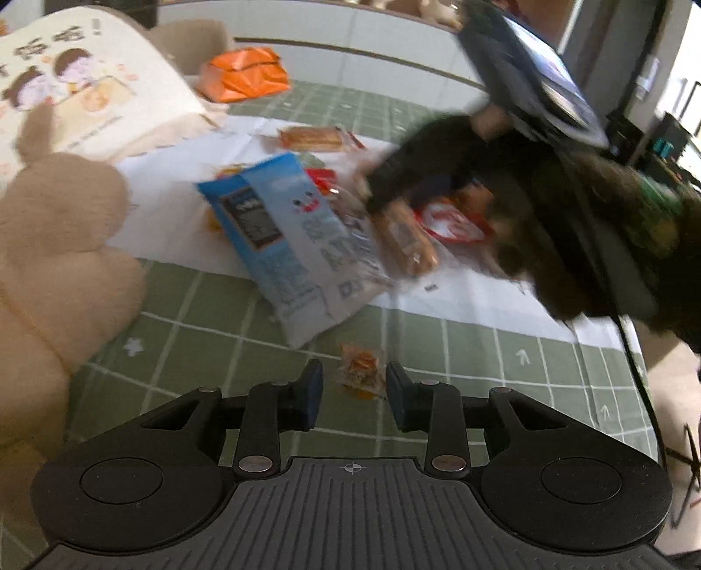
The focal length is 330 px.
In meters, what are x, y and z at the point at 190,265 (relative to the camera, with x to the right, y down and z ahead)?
(-0.124, -0.019, 0.232)

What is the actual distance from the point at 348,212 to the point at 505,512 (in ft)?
0.877

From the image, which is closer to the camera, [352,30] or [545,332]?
[545,332]

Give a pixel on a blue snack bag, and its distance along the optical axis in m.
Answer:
(285, 237), 0.222 m

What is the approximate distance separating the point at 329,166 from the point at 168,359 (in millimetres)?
271

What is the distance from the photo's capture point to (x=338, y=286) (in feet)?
0.741

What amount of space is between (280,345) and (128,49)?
0.410 meters

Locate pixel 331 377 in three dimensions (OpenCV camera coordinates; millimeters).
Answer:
(-12, 55, 201)

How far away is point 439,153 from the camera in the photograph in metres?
0.174

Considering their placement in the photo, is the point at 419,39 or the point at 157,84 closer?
the point at 157,84

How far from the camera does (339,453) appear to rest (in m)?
0.171

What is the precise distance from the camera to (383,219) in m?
0.274

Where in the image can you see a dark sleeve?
[614,228]

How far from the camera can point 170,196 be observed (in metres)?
0.277

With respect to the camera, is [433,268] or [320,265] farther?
[433,268]

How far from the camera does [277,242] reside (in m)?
0.218

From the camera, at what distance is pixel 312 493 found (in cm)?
5.2

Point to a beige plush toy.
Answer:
[53,246]

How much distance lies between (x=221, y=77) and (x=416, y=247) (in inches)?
16.32

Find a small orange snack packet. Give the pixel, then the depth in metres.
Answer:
[359,371], 0.202 metres

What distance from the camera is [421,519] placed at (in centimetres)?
4.5
